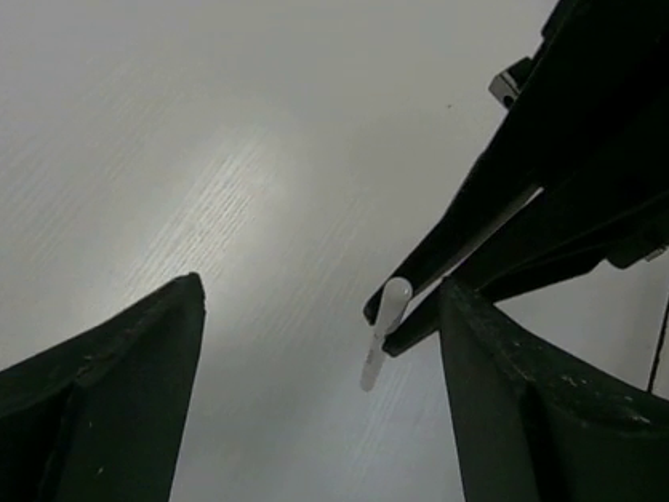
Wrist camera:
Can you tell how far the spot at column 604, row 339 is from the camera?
22.0in.
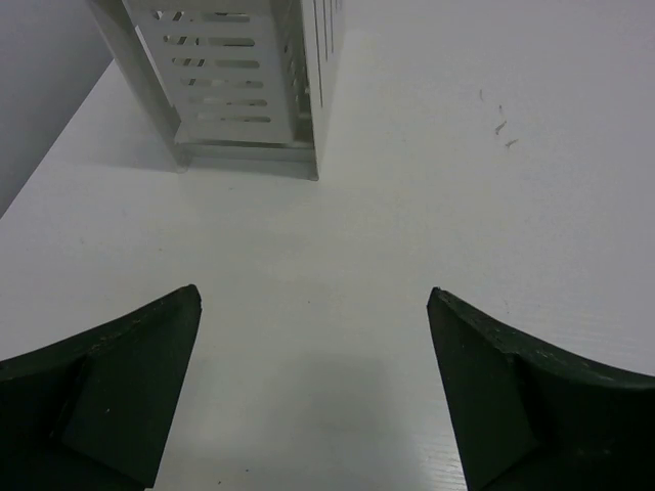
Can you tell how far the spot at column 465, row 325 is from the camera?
4.3in.
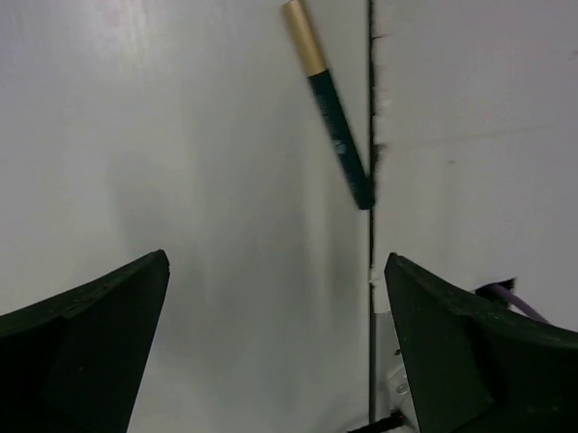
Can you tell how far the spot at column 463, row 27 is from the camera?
9.1in.
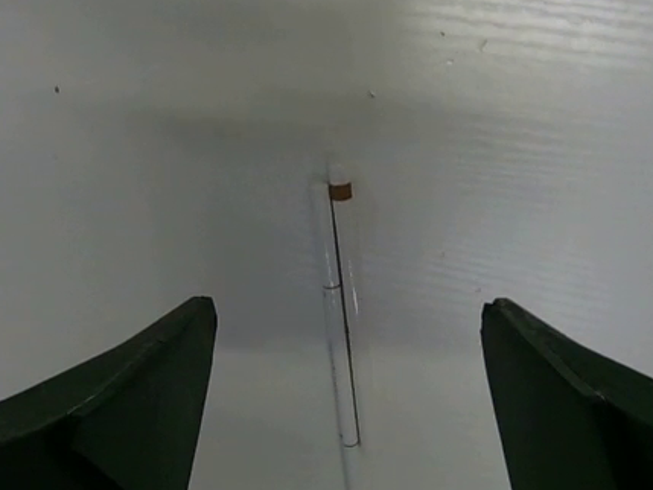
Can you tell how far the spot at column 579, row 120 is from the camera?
8.0in.
